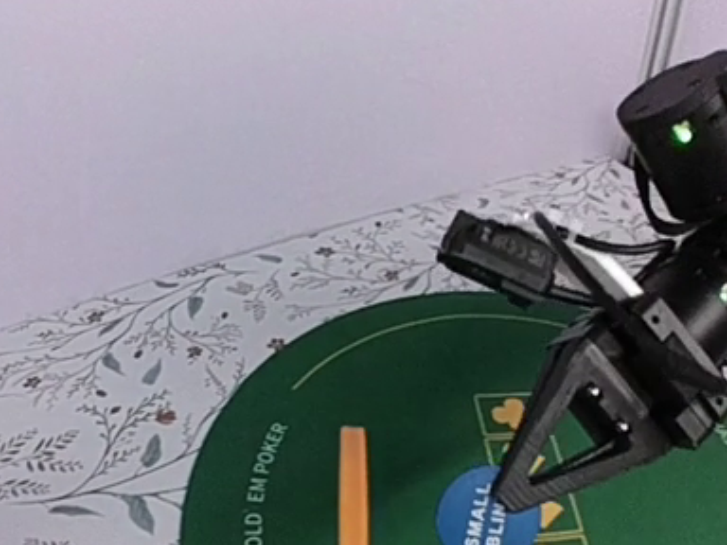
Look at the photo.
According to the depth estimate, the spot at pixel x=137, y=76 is 491 mm from the camera.
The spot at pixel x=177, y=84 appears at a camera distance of 514 mm.
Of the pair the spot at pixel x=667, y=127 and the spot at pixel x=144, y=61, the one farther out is the spot at pixel x=144, y=61.
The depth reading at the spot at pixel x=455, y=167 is 749 mm.
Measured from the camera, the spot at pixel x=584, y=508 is 417 mm away.
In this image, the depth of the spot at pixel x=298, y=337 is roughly 547 mm.
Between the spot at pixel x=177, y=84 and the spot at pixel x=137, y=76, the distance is 36 mm.
